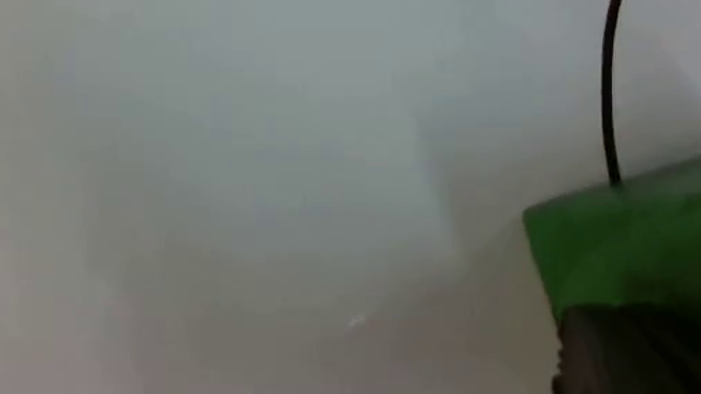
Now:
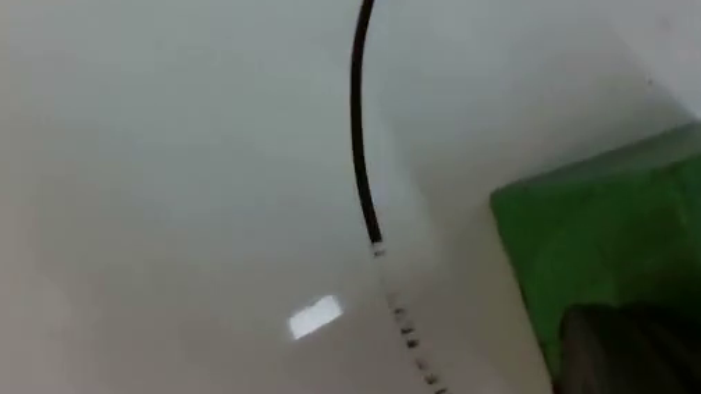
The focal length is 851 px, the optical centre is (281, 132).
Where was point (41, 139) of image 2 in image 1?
[302, 87]
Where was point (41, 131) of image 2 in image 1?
[302, 79]
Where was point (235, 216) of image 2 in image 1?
[477, 176]
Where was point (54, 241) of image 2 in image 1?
[311, 183]
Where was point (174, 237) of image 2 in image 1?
[419, 190]
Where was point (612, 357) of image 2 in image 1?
on the gripper
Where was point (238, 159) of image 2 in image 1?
[482, 122]
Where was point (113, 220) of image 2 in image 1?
[364, 169]
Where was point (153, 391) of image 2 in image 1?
[395, 334]
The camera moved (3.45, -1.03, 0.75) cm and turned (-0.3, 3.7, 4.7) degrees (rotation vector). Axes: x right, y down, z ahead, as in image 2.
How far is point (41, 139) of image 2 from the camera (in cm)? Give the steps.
In image 1: (302, 87)
Lens distortion: small
Without the rotation = (302, 87) rotated by (0.3, -3.7, -4.7) degrees = (243, 83)
Parallax in x = 243 − 41 = 202 px
Pixels from centre = 243 − 281 = -38 px
Depth = (focal length × move right − pixels from centre × move ahead) ÷ parallax = (851 × 3.45 − (-38) × 0.75) ÷ 202 = (2935.95 − (-28.5)) ÷ 202 = 2964.45 ÷ 202 = 14.7 cm
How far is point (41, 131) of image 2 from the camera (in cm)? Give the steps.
In image 1: (302, 79)
Lens distortion: small
Without the rotation = (302, 79) rotated by (0.3, -3.7, -4.7) degrees = (242, 75)
Parallax in x = 242 − 41 = 201 px
Pixels from centre = 242 − 281 = -39 px
Depth = (focal length × move right − pixels from centre × move ahead) ÷ parallax = (851 × 3.45 − (-39) × 0.75) ÷ 201 = (2935.95 − (-29.25)) ÷ 201 = 2965.2 ÷ 201 = 14.8 cm
